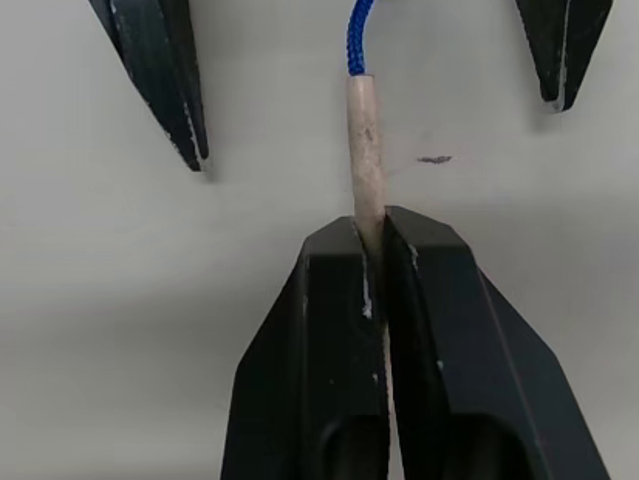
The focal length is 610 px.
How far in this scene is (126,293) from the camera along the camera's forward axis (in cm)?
10.6

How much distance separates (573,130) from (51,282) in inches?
3.85

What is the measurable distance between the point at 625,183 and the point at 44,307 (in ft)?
0.347

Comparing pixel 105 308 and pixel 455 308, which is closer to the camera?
pixel 455 308

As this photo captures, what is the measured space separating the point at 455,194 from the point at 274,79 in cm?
3.9

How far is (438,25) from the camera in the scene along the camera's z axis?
11.3 cm

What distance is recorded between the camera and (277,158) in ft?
0.356

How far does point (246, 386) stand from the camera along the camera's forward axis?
67 millimetres

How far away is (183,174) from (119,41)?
2.7 cm

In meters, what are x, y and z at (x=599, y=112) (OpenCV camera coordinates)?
(0.052, -0.024, 0.111)

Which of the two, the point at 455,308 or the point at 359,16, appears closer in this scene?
the point at 455,308

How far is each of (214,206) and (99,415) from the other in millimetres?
40

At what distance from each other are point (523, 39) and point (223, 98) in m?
0.058

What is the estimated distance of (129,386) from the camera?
0.342 feet

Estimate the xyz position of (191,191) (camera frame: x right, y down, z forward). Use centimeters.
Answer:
(-2.3, -0.9, 10.8)

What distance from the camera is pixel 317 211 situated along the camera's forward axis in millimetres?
107

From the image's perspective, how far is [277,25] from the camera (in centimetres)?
11.2

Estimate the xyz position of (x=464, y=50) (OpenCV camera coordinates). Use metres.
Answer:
(0.028, -0.036, 0.112)

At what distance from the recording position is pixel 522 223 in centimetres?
10.6

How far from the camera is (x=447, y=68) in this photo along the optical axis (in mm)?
111
